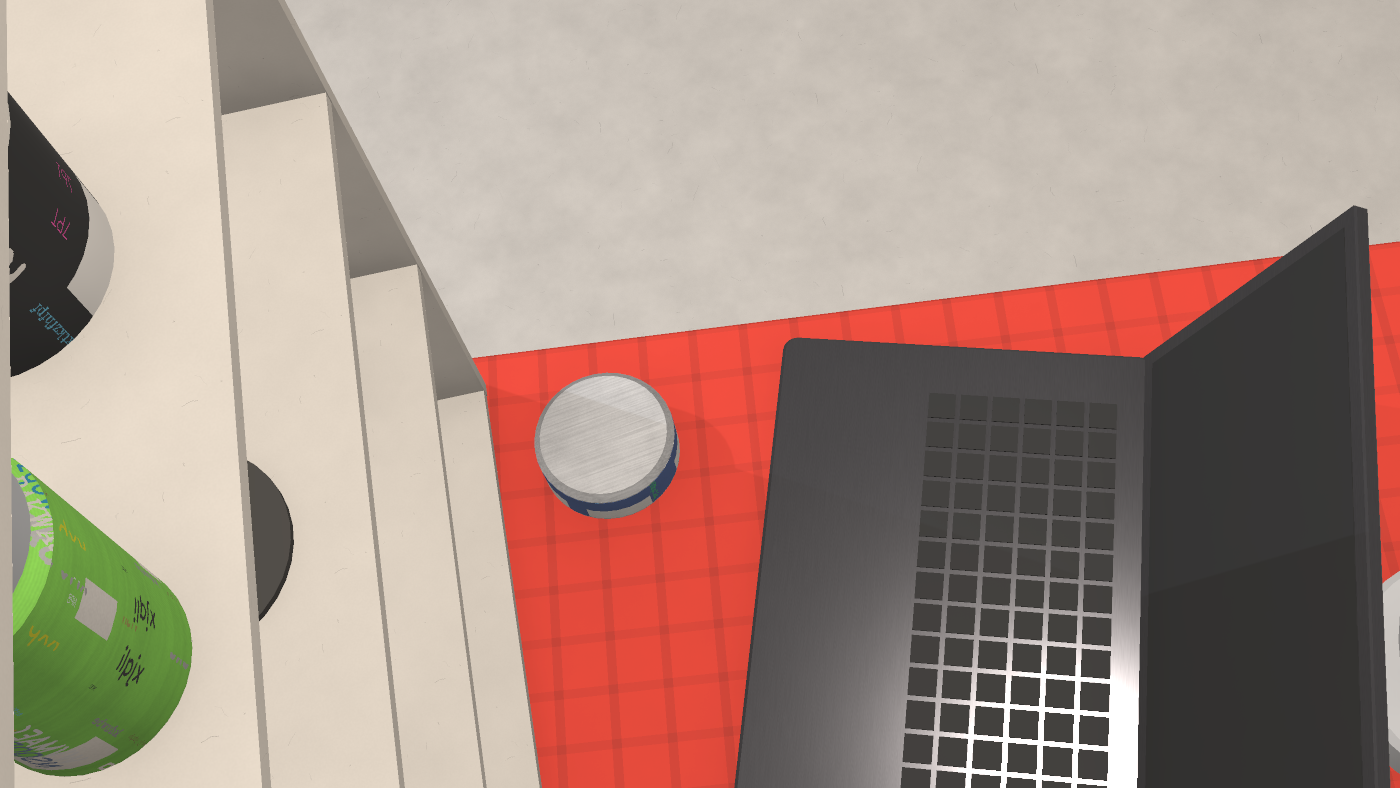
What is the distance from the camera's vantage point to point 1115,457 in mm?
1036

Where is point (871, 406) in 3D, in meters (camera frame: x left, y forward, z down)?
(-0.104, 1.068, 0.008)

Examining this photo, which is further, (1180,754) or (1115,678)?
(1115,678)

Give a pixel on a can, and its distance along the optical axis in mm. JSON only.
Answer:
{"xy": [607, 445], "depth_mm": 1051}

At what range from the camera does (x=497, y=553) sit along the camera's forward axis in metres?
1.059

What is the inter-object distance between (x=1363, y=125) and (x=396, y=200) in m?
1.094

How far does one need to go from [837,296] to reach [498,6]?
583 mm

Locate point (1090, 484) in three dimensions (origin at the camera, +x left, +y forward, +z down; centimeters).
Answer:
(-22.8, 103.0, 5.3)

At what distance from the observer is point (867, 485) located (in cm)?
104.7

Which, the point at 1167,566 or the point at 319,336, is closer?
the point at 319,336

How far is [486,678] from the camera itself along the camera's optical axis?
3.369 feet

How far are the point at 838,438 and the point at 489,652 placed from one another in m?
0.243

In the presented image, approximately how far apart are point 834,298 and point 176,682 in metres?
1.467

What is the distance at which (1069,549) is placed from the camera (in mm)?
1016

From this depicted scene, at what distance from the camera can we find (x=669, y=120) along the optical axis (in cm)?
205.7

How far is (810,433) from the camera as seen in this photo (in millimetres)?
1065

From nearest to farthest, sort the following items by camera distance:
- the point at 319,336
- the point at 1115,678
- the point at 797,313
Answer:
the point at 319,336
the point at 1115,678
the point at 797,313

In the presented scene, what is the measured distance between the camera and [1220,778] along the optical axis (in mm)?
880
